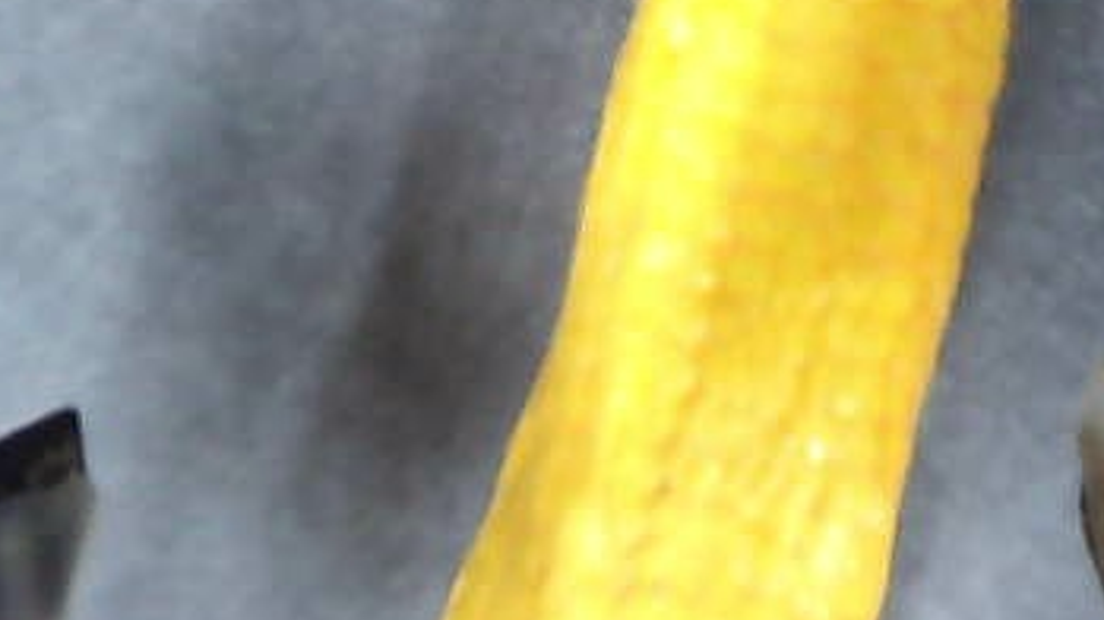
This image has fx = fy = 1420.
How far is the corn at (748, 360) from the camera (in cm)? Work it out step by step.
Real size: about 3.2 cm
Endpoints: (564, 302), (914, 413)
Size in pixels = sqrt((914 - 564)^2 + (413 - 302)^2) = 367 px
Depth = focal length * real size / size in pixels = 1420 * 3.2 / 367 = 12.4 cm
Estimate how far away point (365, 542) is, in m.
0.155
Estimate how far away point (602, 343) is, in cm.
12.1
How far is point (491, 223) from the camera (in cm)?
15.2
